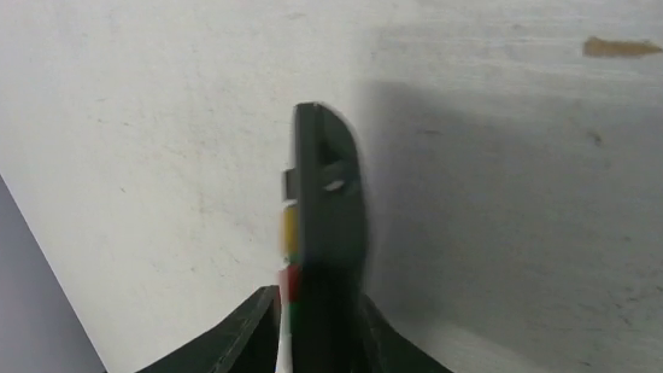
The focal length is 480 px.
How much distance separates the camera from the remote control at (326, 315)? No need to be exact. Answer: About 11cm.
